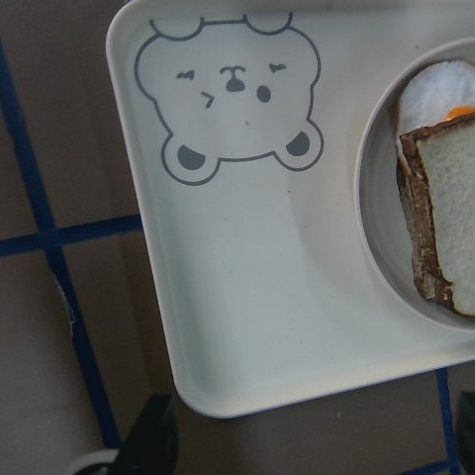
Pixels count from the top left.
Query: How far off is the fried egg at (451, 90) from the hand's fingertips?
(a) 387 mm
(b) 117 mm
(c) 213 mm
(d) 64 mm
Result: c
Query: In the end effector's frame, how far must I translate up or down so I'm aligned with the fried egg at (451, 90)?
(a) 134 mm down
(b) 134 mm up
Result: b
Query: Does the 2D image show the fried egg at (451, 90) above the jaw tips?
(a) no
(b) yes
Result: b
